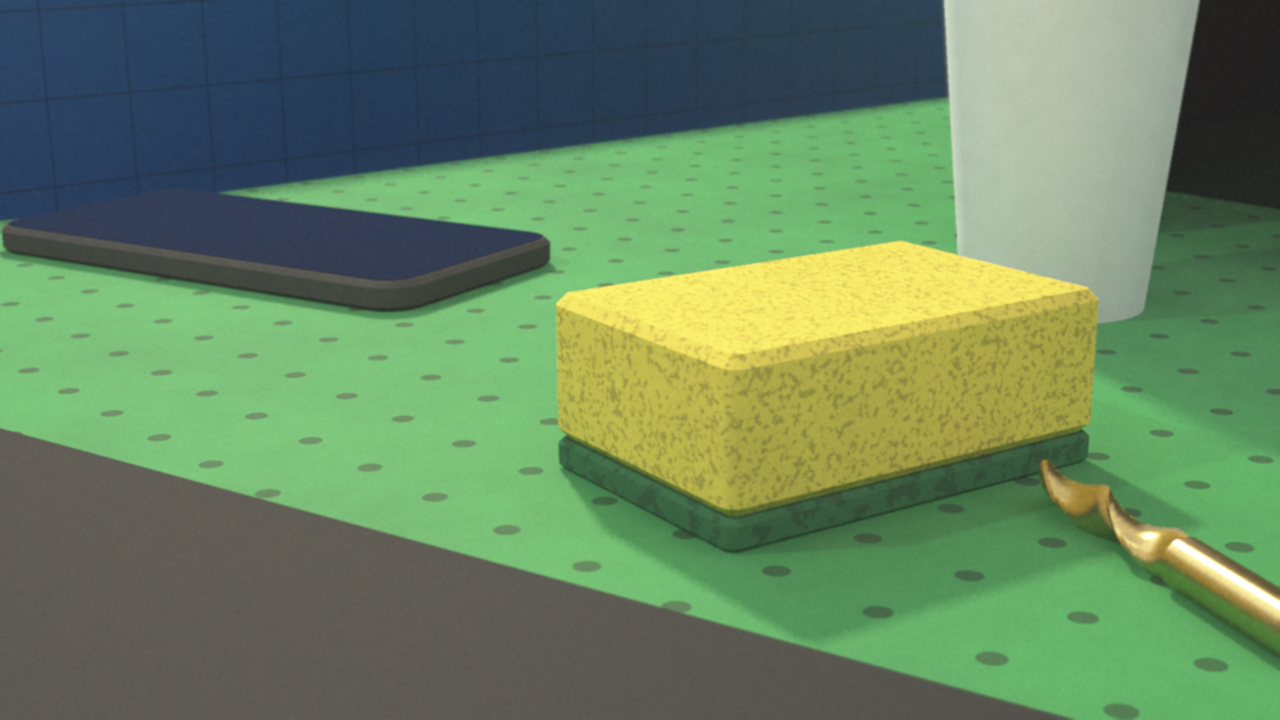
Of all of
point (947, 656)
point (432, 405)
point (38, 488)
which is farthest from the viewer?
point (432, 405)

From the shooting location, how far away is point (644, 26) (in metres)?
0.87

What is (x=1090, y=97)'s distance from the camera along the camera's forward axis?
16.25 inches

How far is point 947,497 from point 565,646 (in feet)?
0.36

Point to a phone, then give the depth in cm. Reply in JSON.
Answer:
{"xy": [282, 248], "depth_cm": 48.4}

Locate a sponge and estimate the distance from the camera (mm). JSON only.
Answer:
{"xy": [821, 388], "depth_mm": 290}

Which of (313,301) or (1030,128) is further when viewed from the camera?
(313,301)

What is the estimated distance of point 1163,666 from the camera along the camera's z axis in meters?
0.25

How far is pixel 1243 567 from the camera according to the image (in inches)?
10.27

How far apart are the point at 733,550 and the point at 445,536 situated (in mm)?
49

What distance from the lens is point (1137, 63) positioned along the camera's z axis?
41.2 centimetres

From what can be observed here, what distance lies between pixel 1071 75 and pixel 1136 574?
0.547ft

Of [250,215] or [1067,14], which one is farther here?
[250,215]

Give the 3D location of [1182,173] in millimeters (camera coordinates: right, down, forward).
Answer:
(186, -64, 605)

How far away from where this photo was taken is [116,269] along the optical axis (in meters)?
0.49

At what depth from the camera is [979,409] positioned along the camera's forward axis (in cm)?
31.3

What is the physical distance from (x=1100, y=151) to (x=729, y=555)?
17.9cm

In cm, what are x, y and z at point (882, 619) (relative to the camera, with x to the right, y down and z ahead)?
(3.6, 3.9, 26.4)

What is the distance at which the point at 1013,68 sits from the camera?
416mm
